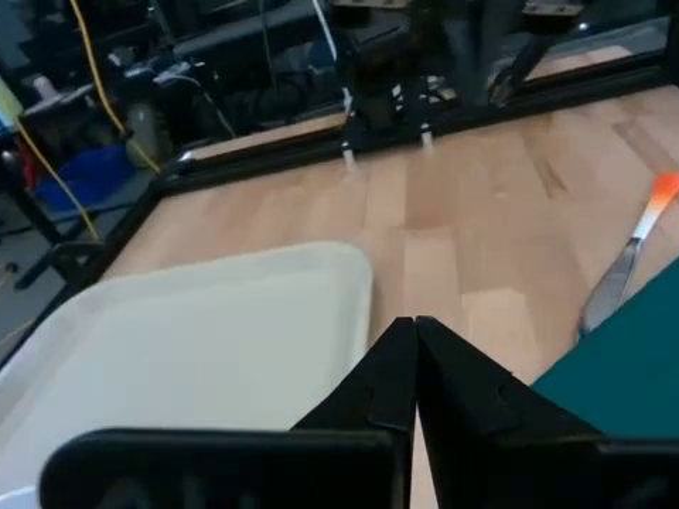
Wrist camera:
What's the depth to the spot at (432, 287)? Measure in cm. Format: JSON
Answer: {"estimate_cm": 38.8}
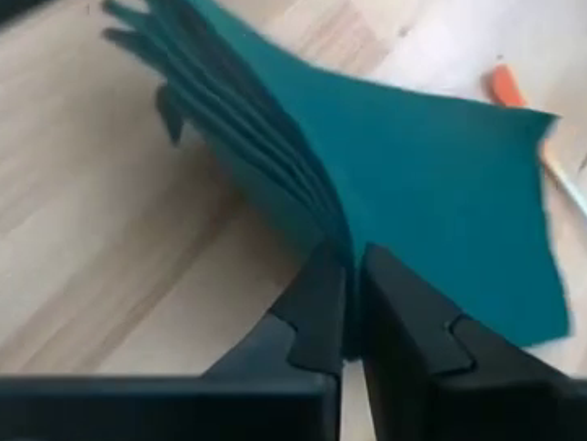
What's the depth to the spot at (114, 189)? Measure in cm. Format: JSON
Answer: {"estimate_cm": 17.6}
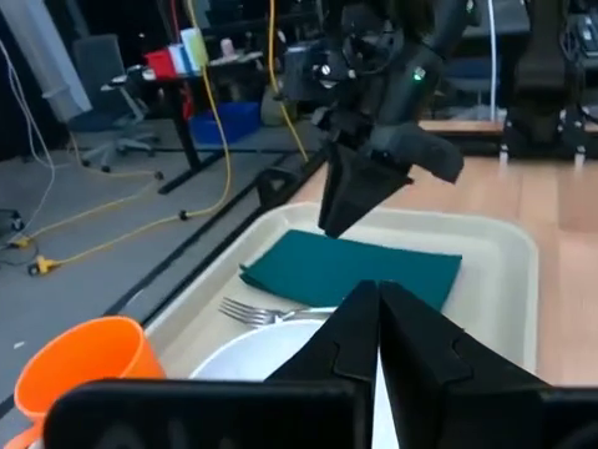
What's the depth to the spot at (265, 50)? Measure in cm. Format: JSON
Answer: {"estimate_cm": 228.4}
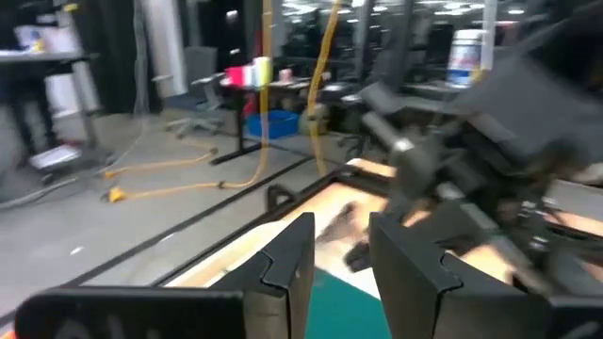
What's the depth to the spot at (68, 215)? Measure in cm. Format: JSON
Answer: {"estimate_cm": 218.6}
